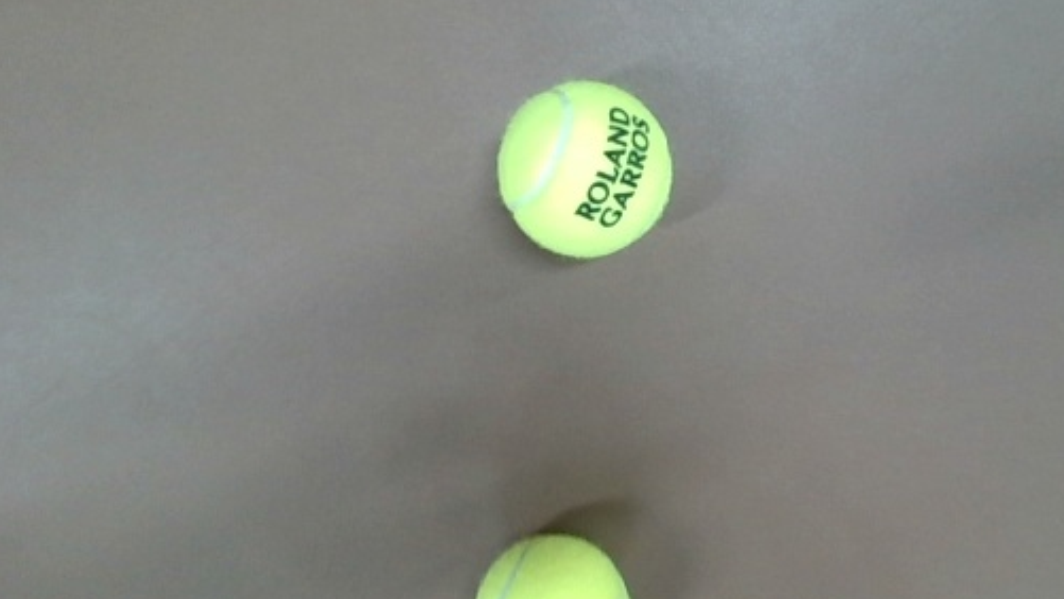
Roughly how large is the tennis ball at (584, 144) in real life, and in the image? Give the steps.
Physical size ≈ 6.6 cm
Opposite edges: (584, 81), (584, 258)
Size in the image = 258 - 81 = 177 px
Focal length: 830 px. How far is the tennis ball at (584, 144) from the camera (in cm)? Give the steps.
Distance = focal length × physical size / size in the image = 830 × 6.6 / 177 = 30.9 cm
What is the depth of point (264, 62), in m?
0.342
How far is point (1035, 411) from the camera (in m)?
0.373
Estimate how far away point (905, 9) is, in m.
0.334
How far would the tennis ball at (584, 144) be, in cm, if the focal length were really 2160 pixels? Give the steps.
Distance = focal length × physical size / size in the image = 2160 × 6.6 / 177 = 80.5 cm
